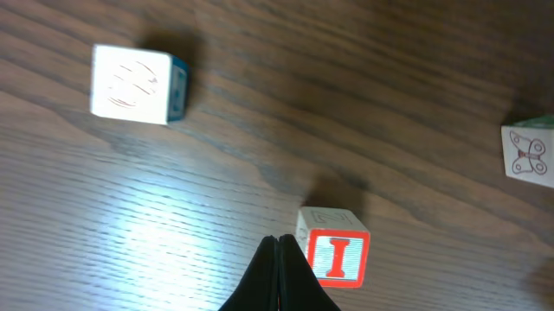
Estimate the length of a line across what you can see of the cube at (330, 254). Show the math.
Physical size ~ 4.0 cm
Edge pixels: (328, 286), (335, 208)
Size in pixels = sqrt((335 - 328)**2 + (286 - 208)**2) = 78 px
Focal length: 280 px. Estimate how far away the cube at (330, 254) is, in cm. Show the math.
Distance = focal length * physical size / size in pixels = 280 * 4.0 / 78 = 14.4 cm
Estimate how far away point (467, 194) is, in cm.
16.7
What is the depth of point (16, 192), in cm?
14.7
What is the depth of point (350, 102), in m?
0.153
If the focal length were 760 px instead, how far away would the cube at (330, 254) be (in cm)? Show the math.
Distance = focal length * physical size / size in pixels = 760 * 4.0 / 78 = 39.0 cm
